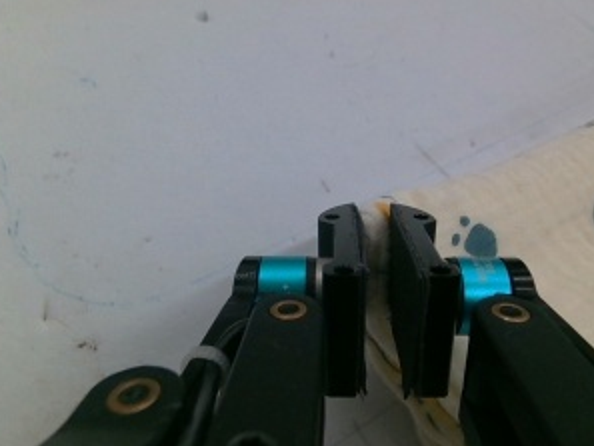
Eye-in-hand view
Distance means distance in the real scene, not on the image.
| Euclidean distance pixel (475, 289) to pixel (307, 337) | 34 mm |
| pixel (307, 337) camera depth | 64 mm |
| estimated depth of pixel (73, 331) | 118 mm |
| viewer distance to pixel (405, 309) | 87 mm |
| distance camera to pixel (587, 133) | 154 mm |
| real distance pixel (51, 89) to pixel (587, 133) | 197 mm |
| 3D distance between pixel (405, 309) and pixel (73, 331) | 87 mm |
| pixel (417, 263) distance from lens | 81 mm |
